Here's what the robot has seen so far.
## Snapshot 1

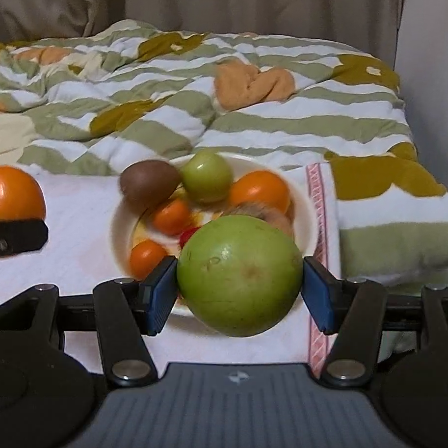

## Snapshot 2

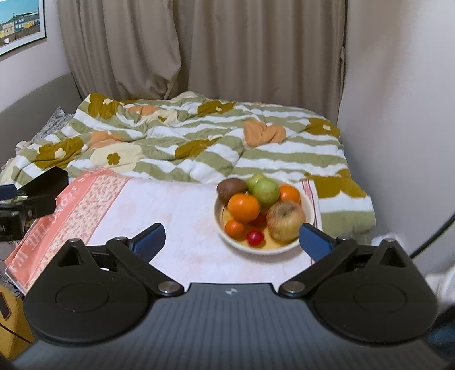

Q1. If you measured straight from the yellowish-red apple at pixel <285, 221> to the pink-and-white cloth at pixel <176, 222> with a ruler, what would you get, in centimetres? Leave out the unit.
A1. 21.7

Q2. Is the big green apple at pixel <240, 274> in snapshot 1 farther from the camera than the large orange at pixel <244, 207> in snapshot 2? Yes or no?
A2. No.

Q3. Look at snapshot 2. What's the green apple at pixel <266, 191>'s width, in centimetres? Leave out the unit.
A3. 5.1

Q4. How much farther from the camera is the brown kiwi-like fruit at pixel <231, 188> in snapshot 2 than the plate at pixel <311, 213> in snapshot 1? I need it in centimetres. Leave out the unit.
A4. 6.2

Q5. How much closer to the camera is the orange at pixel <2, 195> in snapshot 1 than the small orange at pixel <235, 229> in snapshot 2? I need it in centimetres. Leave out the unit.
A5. 19.0

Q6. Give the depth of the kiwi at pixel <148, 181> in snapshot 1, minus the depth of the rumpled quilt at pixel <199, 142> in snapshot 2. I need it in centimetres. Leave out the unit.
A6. -61.5

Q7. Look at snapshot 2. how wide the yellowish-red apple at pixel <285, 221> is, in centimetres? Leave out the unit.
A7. 6.9

